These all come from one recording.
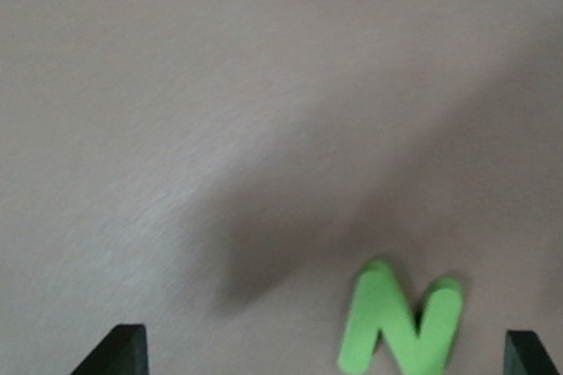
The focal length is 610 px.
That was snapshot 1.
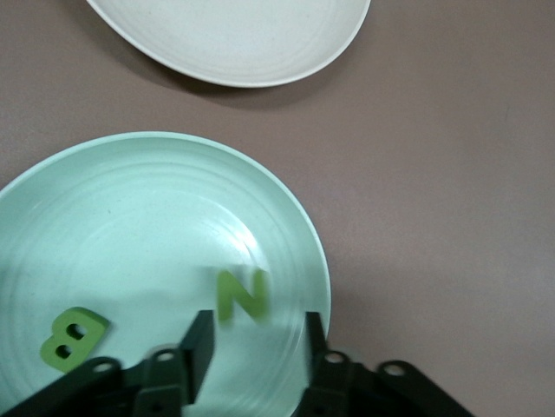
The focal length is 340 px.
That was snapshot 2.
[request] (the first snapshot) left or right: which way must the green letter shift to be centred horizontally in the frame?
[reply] Left
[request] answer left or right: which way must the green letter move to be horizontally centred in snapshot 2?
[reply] Right
